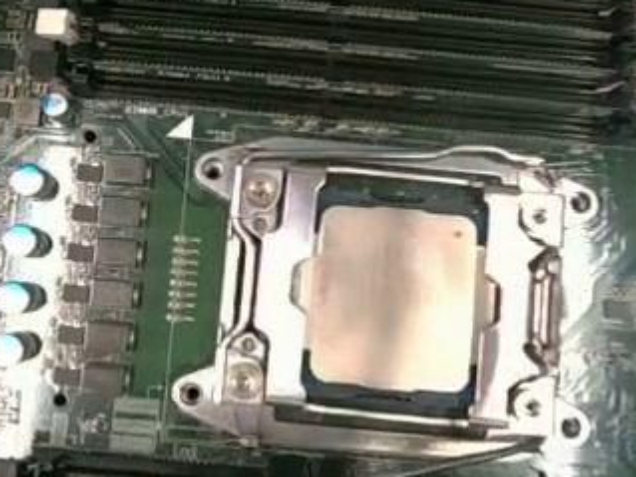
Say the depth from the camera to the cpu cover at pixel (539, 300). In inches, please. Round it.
8 inches
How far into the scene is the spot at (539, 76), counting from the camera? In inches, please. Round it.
8 inches
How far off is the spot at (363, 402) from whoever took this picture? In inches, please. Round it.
8 inches
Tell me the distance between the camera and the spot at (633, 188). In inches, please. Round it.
8 inches
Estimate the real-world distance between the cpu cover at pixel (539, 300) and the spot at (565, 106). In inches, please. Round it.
2 inches
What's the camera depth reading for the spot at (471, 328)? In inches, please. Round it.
8 inches
